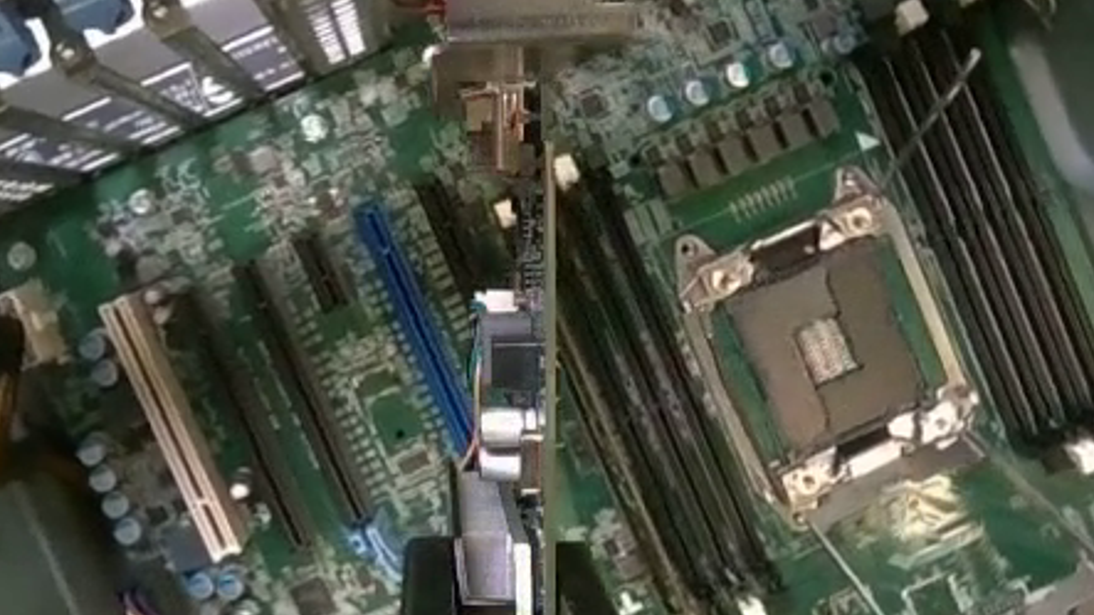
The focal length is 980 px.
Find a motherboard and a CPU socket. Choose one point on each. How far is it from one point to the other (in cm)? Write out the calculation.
Motherboard: pixel (858, 418), depth ~ 30.6 cm
CPU socket: pixel (818, 332), depth ~ 30.6 cm
Difference across the image ~ 3.0 cm
Depth difference = 30.6 - 30.6 = 0.0 cm
Straight-line distance = sqrt(difference across the image**2 + depth difference**2) = sqrt(3.0**2 + 0.0**2) = 3.0 cm
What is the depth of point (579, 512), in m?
0.31
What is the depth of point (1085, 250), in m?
0.31
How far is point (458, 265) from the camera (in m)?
0.30
